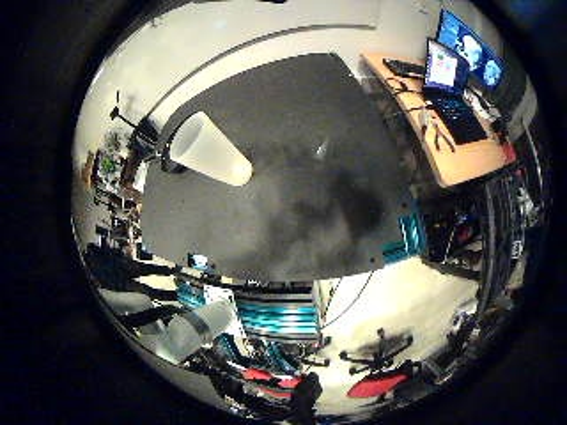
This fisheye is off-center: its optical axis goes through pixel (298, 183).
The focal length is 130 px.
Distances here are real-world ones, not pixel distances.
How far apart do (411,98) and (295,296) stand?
0.780 metres

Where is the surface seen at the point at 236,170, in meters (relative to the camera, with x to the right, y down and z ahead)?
(-0.160, -0.015, 0.261)

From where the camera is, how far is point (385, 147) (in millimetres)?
301

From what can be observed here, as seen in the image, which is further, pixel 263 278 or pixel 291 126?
pixel 291 126

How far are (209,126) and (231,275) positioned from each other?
1.031ft

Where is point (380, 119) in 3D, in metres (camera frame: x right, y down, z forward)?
(0.188, -0.162, 0.334)

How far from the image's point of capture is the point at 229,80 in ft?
1.842

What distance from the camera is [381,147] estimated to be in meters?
0.302

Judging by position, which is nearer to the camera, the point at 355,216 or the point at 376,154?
the point at 355,216

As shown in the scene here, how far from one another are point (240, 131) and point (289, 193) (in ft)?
0.897

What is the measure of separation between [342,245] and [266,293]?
0.892 feet

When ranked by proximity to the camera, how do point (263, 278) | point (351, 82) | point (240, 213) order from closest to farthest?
1. point (263, 278)
2. point (240, 213)
3. point (351, 82)

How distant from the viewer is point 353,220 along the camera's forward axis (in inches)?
9.96

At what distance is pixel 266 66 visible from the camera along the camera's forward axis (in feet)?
1.792

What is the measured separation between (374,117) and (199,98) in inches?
36.31

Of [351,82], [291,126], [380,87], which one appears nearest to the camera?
[291,126]

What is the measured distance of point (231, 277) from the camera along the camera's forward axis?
0.771ft

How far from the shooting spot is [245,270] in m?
0.240

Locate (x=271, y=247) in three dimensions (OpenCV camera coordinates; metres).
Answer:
(-0.083, 0.143, 0.253)

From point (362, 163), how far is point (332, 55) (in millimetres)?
613

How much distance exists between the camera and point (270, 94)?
17.12 inches

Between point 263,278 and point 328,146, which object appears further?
point 328,146

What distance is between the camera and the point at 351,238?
24.1cm
